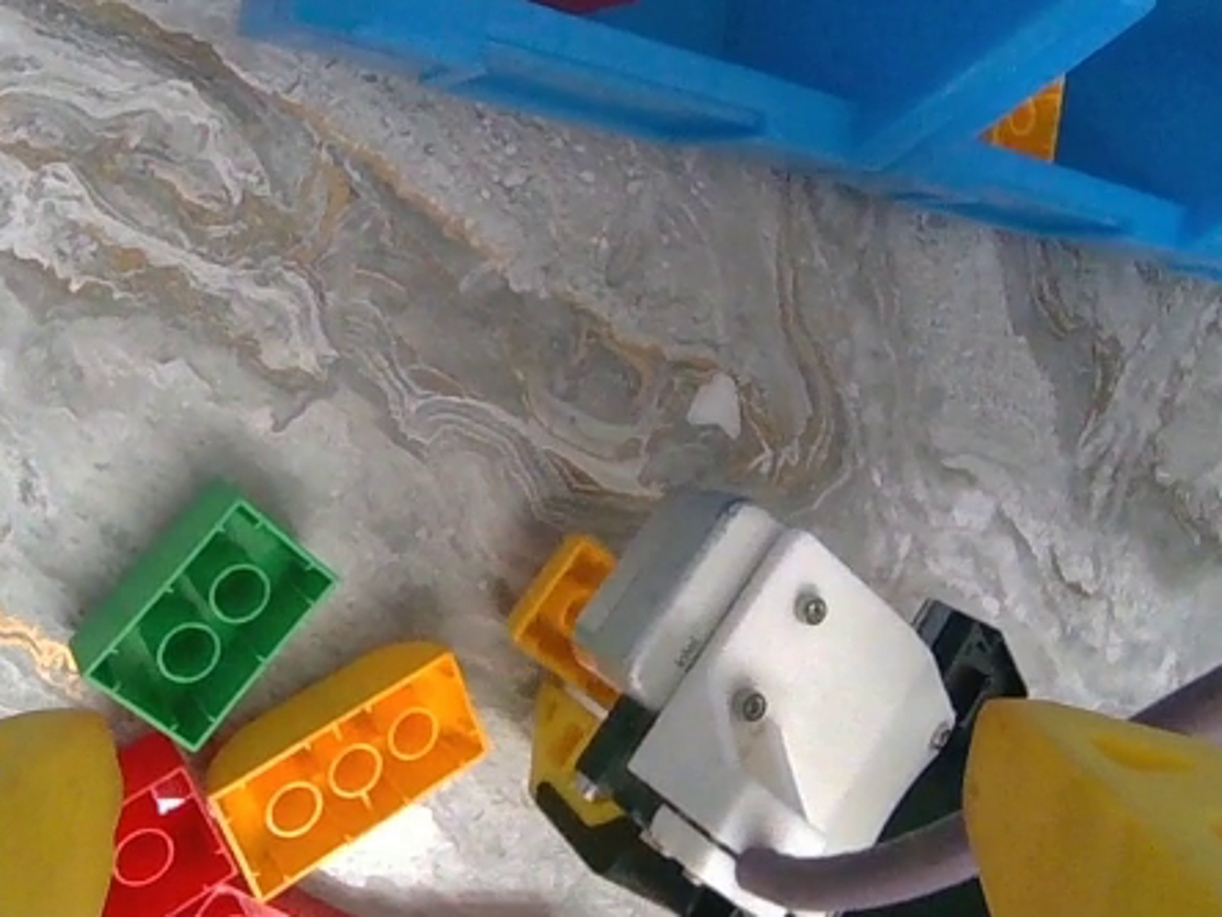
What is the longest measurement of the orange-yellow brick at pixel [364, 742]? [centimeters]
Answer:
6.3
need width of the green brick at pixel [218, 593]
[centimeters]
Answer:
4.8
I'm curious how wide the orange-yellow brick at pixel [364, 742] is. [centimeters]
Answer:
3.6
Checking: how far is the green brick at pixel [218, 593] from the orange-yellow brick at pixel [364, 742]? [centimeters]
Answer:
5.3
